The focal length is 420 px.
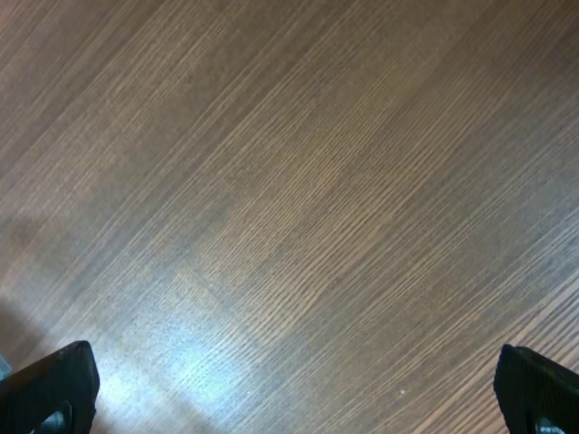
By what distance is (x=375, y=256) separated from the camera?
1.018 ft

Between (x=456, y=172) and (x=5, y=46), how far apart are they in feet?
1.297

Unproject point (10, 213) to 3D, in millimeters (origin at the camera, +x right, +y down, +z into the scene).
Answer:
(-246, -4, 376)

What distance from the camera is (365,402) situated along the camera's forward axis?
12.46 inches

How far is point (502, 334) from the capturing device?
29.4 centimetres

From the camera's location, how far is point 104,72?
351 millimetres

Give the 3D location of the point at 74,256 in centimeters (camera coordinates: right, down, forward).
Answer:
(-18.4, 3.4, 36.4)

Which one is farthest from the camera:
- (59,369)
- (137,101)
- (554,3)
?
(137,101)

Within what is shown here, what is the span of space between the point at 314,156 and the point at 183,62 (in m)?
0.132

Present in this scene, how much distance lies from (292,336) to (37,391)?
0.863 feet

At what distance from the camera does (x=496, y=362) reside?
0.295m

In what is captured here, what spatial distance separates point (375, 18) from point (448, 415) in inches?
11.81

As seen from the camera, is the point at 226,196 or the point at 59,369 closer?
the point at 59,369

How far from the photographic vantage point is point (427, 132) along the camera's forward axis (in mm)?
299

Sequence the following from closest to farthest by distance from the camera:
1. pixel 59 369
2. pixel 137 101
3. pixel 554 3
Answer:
1. pixel 59 369
2. pixel 554 3
3. pixel 137 101

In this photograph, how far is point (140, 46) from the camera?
0.343 metres

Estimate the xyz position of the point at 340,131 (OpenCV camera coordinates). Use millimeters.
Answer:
(39, -65, 312)

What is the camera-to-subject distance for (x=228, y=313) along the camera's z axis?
1.104 ft

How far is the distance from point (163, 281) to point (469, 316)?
0.241 meters

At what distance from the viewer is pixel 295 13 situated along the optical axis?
0.315 metres

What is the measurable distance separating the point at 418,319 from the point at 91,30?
354 mm

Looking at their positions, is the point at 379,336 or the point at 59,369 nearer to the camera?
the point at 59,369
